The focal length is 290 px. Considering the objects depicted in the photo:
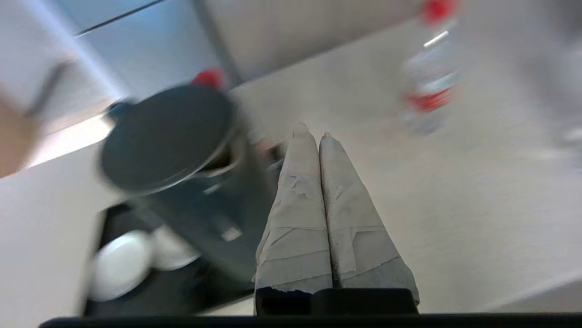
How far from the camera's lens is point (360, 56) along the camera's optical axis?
0.630m

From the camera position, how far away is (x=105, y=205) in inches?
20.25

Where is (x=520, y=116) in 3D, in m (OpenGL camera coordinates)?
(0.346, 0.074, -0.436)

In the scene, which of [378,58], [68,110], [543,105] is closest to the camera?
[543,105]

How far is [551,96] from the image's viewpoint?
17.46 inches

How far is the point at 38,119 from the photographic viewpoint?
8.715 feet

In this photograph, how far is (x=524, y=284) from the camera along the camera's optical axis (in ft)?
0.990

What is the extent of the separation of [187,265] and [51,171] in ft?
1.416

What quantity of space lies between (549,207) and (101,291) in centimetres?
58.9

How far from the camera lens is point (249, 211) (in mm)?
267

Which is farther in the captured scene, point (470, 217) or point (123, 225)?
point (123, 225)

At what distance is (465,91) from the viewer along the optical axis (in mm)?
491

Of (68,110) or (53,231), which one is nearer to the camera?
(53,231)

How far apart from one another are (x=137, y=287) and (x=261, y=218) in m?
0.246

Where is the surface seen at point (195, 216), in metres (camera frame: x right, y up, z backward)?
(-0.075, -0.040, -0.230)

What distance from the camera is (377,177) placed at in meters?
0.432

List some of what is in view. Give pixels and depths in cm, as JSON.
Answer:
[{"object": "standing bottle", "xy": [429, 86], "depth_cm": 37.2}]
